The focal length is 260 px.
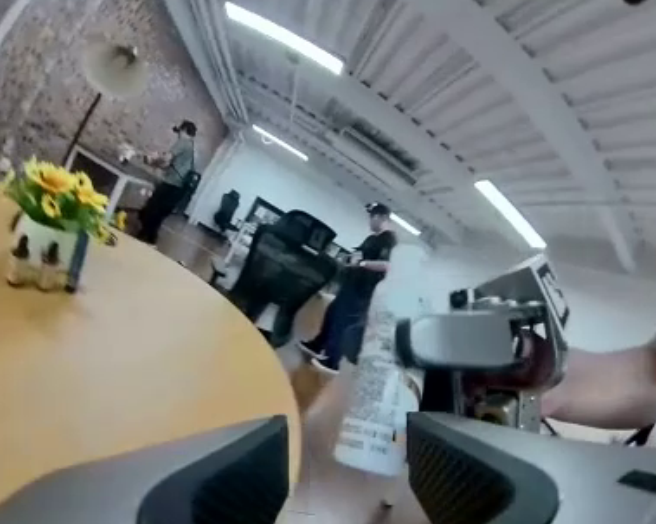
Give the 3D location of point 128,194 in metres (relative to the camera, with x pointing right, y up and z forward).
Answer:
(-2.950, 1.037, 3.349)

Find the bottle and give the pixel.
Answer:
(378, 405)

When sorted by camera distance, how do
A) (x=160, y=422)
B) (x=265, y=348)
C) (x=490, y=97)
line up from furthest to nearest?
(x=490, y=97)
(x=265, y=348)
(x=160, y=422)

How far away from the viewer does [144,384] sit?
30.1 cm

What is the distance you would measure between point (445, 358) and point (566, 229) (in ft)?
13.016

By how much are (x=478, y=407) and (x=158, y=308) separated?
587mm

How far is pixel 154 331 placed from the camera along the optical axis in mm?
426

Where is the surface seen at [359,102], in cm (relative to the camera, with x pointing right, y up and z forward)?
(35.3, 190.4, 286.4)

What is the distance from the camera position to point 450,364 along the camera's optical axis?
117 mm

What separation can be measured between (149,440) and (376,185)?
5.077m

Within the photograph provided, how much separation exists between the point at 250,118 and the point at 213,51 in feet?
6.581

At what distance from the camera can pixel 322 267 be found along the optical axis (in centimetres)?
139.3

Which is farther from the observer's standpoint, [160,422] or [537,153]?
[537,153]

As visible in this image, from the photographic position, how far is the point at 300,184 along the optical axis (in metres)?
5.017

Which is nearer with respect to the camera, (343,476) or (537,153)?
(343,476)

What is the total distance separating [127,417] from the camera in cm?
23.6

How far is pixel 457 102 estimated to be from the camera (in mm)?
2233

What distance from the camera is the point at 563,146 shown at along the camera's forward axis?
5.055 feet
